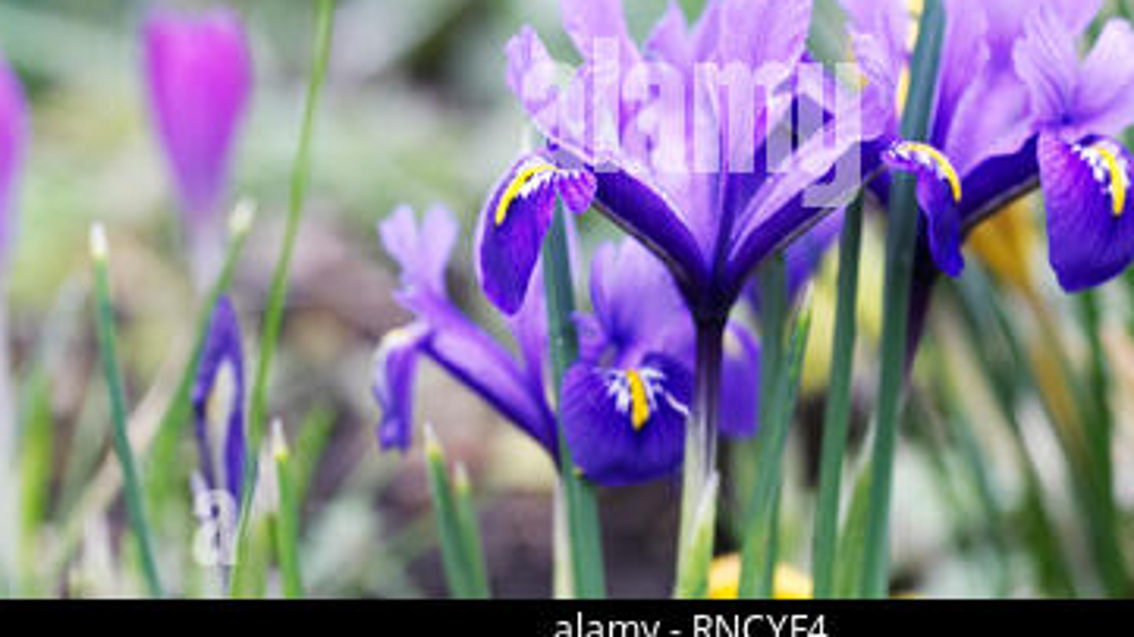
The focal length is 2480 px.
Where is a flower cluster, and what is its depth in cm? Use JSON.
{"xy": [764, 167], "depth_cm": 37.0}
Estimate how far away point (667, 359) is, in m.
0.385
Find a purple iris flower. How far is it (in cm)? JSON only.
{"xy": [1000, 83], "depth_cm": 38.7}
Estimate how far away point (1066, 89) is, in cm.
36.5
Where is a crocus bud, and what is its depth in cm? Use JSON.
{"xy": [196, 101], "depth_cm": 50.5}
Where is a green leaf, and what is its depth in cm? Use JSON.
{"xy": [906, 196], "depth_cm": 37.6}
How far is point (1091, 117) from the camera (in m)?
0.367
